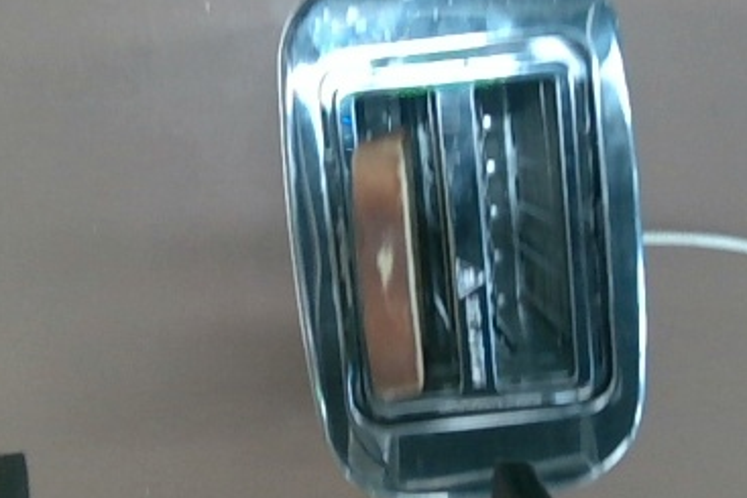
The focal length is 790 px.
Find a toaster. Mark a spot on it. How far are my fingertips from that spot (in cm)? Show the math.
Where the fingertips would meet: at (268, 478), depth: about 16.4 cm
Toaster: at (463, 7), depth: about 33.7 cm
Ahead = object depth - fingertip depth = 33.7 - 16.4 = 17.3 cm
Right of the fingertips: about 7.2 cm
Down from the fingertips: about -13.9 cm
Distance = sqrt(ahead^2 + right^2 + down^2) = sqrt(17.3^2 + 7.2^2 + (-13.9)^2) = 23.3 cm
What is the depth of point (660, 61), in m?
0.516
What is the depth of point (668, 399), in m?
0.540
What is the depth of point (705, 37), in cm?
51.4
